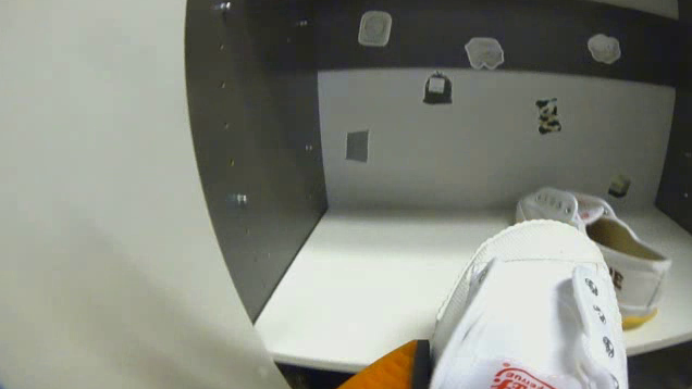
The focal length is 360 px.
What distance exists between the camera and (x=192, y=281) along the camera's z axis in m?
0.175

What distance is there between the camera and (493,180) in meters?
0.407

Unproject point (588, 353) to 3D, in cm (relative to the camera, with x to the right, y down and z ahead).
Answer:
(7.2, 6.1, 8.0)

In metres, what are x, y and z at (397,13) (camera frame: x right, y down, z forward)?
(0.048, -0.236, 0.348)

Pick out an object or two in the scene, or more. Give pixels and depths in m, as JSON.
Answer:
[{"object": "white sneaker", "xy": [531, 333], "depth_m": 0.098}]

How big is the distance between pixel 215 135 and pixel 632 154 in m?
0.479

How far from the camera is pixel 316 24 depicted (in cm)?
37.4

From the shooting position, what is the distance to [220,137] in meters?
0.231

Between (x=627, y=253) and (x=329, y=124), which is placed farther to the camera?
(x=329, y=124)

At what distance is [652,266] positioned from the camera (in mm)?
169

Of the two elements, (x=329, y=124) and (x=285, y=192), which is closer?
(x=285, y=192)

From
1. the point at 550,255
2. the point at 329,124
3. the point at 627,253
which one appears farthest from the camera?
the point at 329,124

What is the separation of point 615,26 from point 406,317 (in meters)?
0.446

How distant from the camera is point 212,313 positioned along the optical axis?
0.623ft

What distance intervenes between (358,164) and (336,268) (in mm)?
161

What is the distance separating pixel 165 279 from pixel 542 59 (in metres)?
0.426

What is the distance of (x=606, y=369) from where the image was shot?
0.072m

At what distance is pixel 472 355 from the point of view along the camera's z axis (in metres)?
0.098
